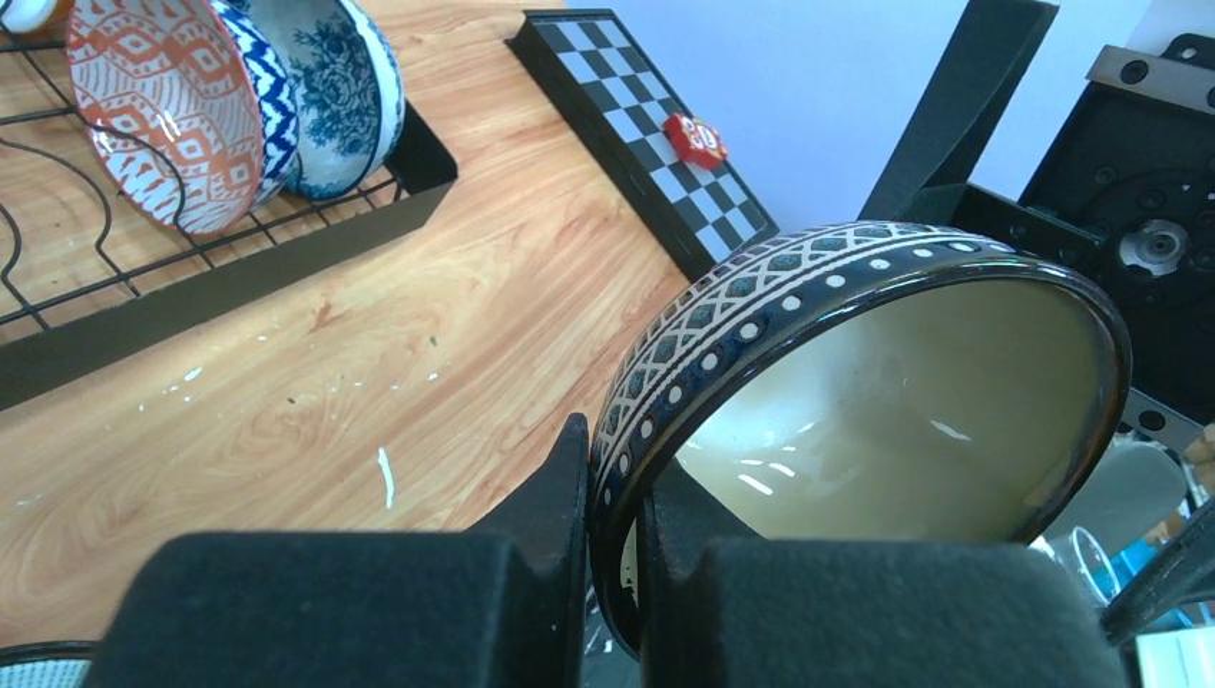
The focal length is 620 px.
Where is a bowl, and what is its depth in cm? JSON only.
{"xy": [874, 380], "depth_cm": 14.8}
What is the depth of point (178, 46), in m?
0.30
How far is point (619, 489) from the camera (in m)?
0.10
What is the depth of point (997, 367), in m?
0.13
